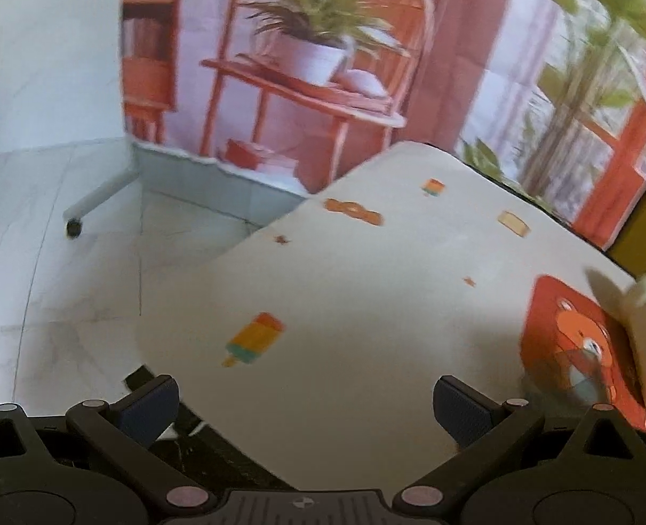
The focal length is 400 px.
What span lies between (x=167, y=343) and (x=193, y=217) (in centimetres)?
90.1

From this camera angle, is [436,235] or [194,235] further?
[194,235]

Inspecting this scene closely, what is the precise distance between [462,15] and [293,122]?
411mm

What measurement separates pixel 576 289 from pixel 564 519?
17.42 inches

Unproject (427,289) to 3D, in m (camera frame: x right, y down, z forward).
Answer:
(0.092, 0.023, 0.341)

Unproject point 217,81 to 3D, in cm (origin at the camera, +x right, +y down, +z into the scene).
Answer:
(-22.9, -40.6, 80.6)

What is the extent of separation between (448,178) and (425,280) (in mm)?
219

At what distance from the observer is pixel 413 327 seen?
30.5cm

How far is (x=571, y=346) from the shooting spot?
33.2 cm

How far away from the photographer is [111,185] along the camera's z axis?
1085 mm

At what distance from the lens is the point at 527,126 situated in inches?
24.61

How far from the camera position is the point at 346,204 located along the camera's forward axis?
40.8 cm

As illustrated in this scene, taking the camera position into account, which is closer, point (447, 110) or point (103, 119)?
point (447, 110)

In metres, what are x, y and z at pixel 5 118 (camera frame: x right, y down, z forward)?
(-1.194, -0.574, 1.084)

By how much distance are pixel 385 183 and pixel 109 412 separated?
0.414 m

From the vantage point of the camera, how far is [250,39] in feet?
2.352

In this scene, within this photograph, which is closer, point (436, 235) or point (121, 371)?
point (436, 235)

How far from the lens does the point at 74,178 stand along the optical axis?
3.665ft

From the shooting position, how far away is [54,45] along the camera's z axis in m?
0.986

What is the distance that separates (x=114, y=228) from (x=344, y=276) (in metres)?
0.899

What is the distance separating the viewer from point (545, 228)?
484 millimetres

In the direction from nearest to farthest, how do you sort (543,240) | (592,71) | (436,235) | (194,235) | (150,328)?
(150,328)
(436,235)
(543,240)
(592,71)
(194,235)

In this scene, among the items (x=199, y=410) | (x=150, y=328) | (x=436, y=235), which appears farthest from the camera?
(x=436, y=235)
